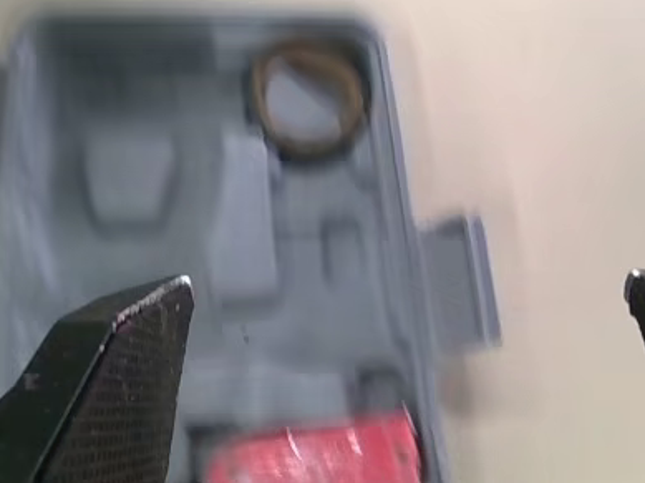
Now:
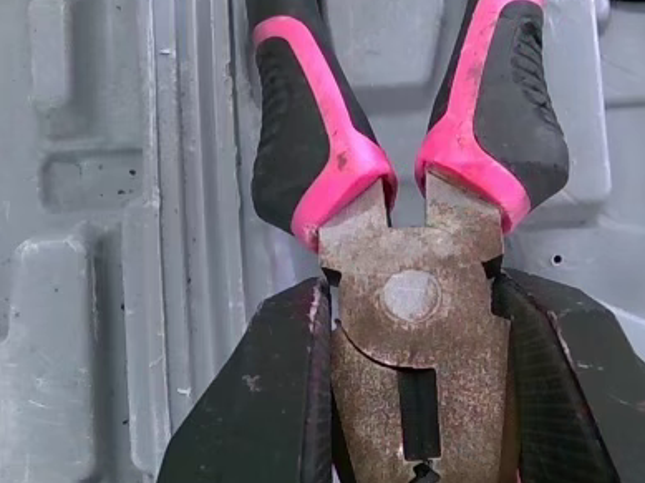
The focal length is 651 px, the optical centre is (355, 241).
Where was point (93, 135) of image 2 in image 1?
out of view
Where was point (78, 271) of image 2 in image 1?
out of view
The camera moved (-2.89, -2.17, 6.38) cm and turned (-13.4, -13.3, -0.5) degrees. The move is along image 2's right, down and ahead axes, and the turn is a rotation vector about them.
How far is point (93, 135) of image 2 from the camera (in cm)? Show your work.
Match in image 1: out of view, so can't triangulate
Depth by eye ≈ 14.1 cm
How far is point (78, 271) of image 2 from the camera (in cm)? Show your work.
Match in image 1: out of view, so can't triangulate
Depth by eye ≈ 13.0 cm
